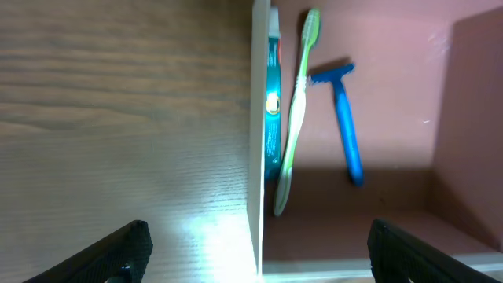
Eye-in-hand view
Straight-line range from the fingertips to the blue razor located at (332, 75): 179 millimeters.
My fingers reach the green-and-white toothbrush located at (311, 24) once I move 49 millimeters to the right, 67 millimeters up and 165 millimeters forward.
The axial distance from the jaws to the container located at (421, 45) is 183 millimeters.
In the wrist view, the vertical jog that puts the tool tip in line with the container located at (421, 45) is 49 millimeters up.
In the left-right direction, the container located at (421, 45) is displaced from the claw by 159 millimeters to the right.
